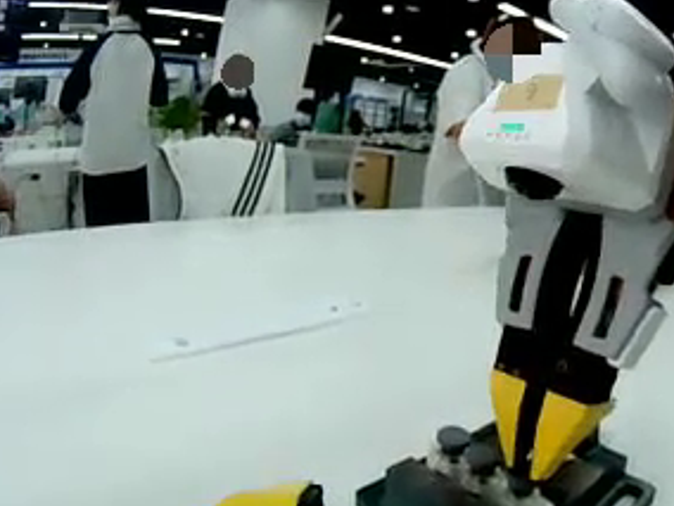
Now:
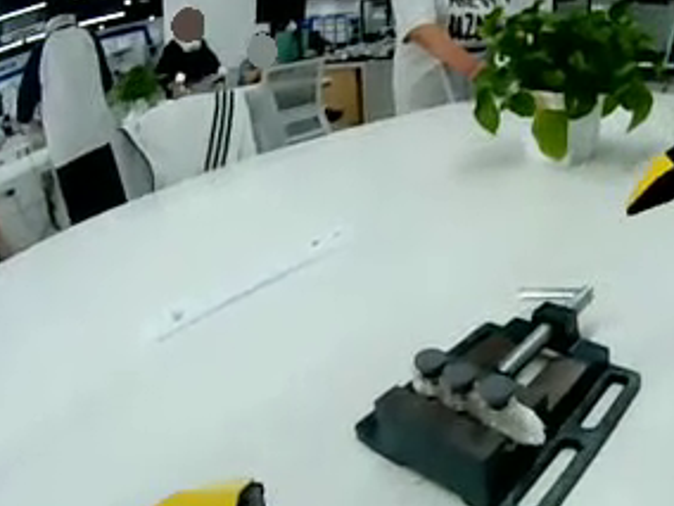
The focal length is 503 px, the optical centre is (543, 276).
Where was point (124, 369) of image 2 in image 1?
[118, 377]
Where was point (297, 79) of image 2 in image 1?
[332, 152]
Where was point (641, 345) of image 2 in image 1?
[658, 458]
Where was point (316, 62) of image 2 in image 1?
[353, 141]
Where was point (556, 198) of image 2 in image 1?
hidden
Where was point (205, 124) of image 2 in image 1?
[241, 169]
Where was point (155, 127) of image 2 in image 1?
[193, 156]
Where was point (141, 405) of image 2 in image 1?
[128, 417]
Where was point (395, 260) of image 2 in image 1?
[413, 341]
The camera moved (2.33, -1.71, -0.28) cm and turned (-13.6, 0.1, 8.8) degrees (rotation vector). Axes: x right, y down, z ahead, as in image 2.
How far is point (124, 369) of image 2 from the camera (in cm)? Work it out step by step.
Same point in image 1: (118, 377)
Lens distortion: too large to triangulate
Estimated depth ≈ 33.5 cm
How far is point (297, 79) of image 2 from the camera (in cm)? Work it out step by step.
Same point in image 1: (332, 152)
Lens distortion: too large to triangulate
Estimated depth ≈ 276.2 cm
